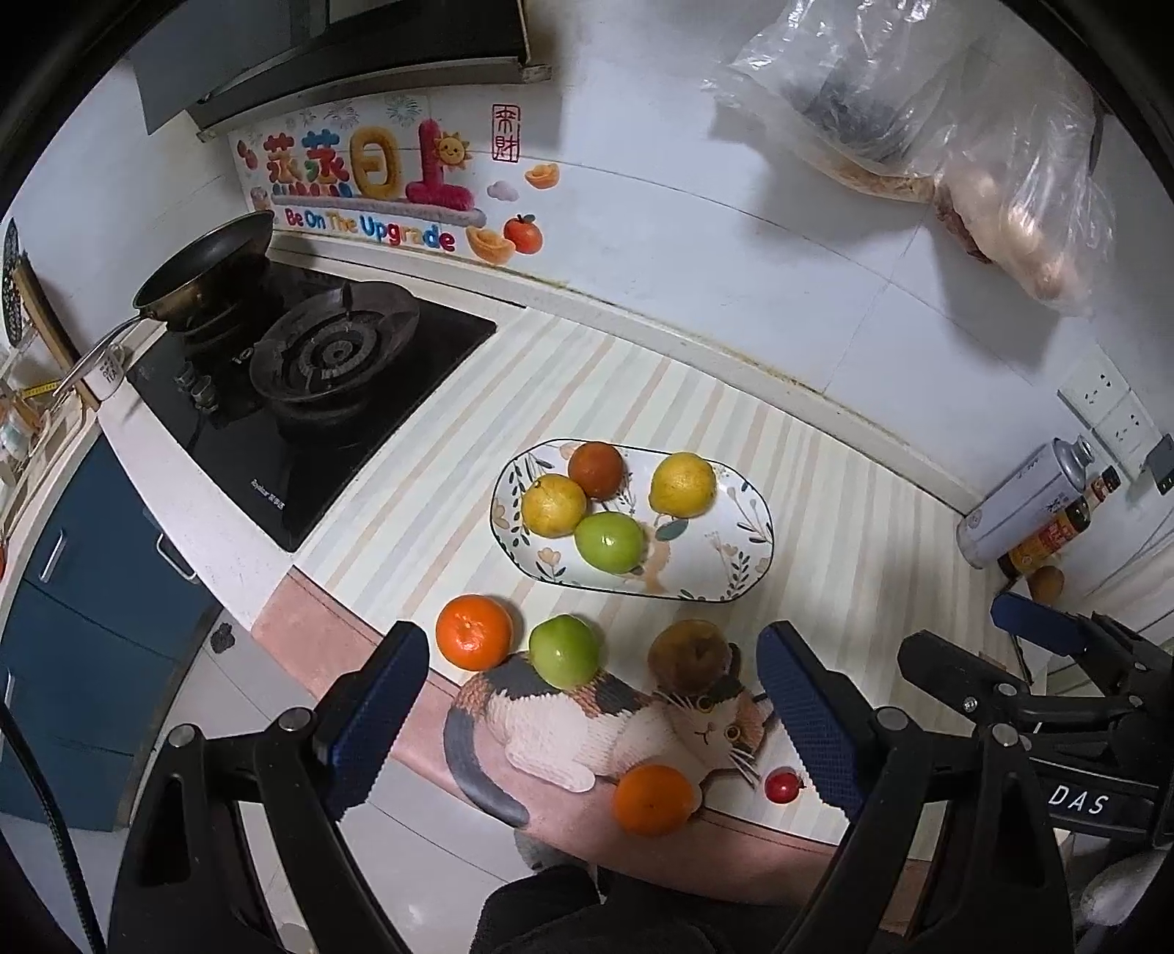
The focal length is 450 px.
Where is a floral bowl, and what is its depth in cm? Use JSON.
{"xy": [711, 558], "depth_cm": 42.8}
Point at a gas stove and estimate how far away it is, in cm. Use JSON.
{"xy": [279, 392], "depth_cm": 45.9}
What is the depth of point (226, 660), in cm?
96.7
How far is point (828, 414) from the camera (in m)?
0.52
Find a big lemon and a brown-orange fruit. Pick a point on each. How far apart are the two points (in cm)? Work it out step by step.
Big lemon: at (682, 481), depth ≈ 40.5 cm
Brown-orange fruit: at (596, 465), depth ≈ 41.2 cm
Gap in the image plane ≈ 8.0 cm
Depth gap = 41.2 - 40.5 = 0.7 cm
Distance = √(gap in the image plane² + depth gap²) = √(8.0² + 0.7²) = 8.0 cm
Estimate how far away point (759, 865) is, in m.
0.28
